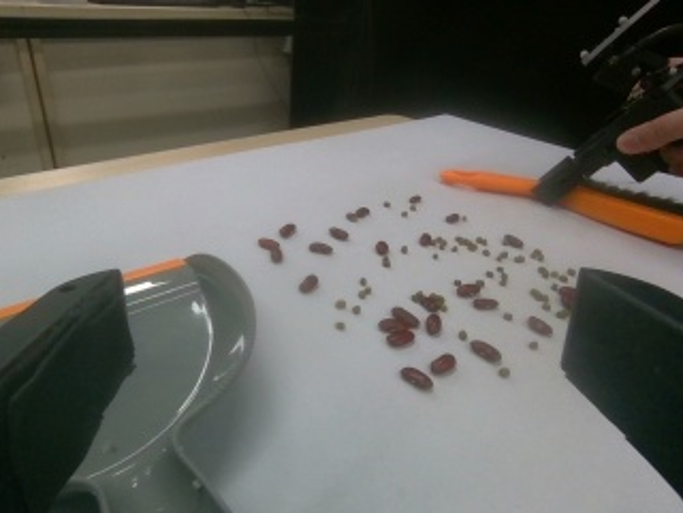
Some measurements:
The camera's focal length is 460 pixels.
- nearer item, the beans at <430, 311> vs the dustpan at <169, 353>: The dustpan
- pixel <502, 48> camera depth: 41.7 inches
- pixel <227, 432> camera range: 7.4 inches
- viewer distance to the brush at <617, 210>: 16.1 inches
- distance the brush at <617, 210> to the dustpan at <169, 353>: 14.8 inches
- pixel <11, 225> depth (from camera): 12.2 inches
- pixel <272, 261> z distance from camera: 12.1 inches
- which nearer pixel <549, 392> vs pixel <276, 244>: Pixel <549, 392>
